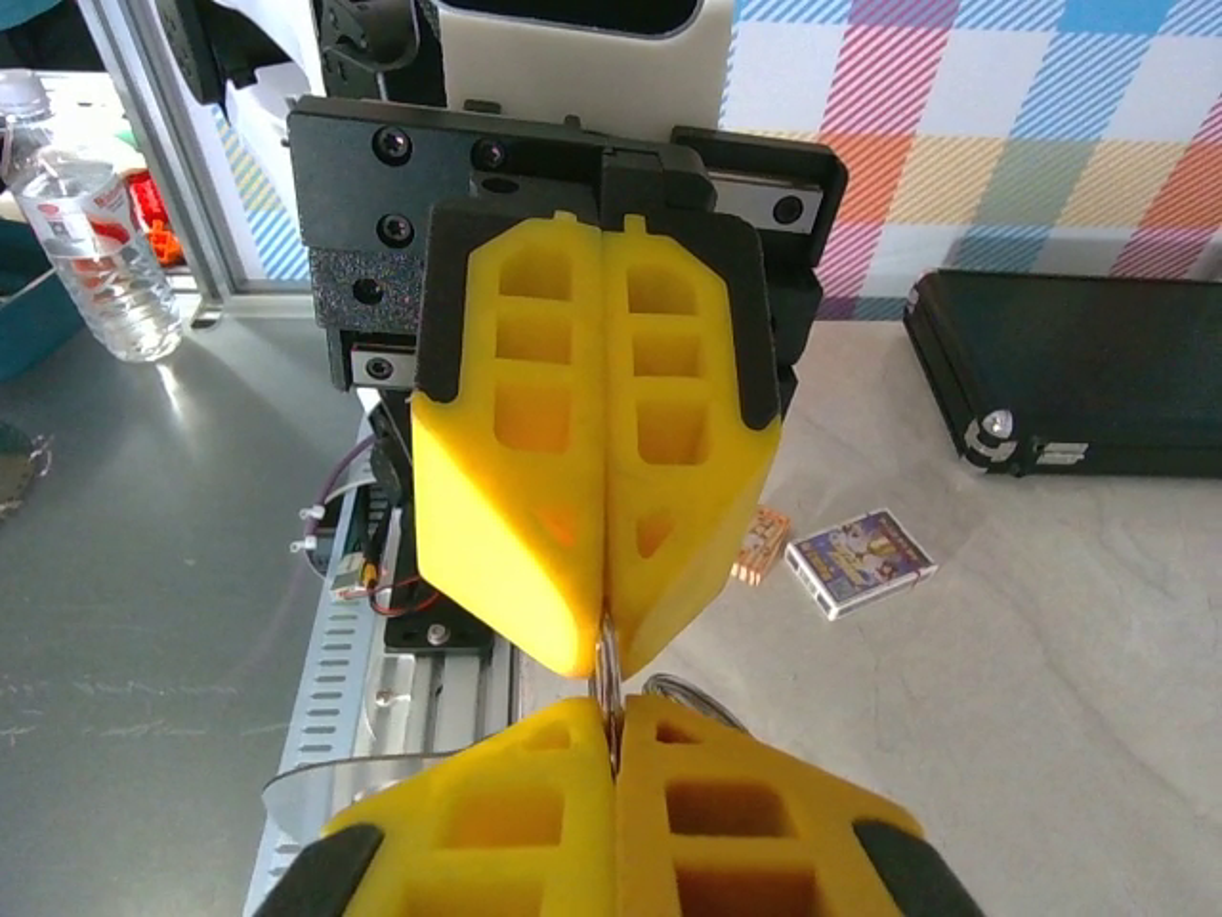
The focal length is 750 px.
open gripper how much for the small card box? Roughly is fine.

61 mm

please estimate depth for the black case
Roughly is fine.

590 mm

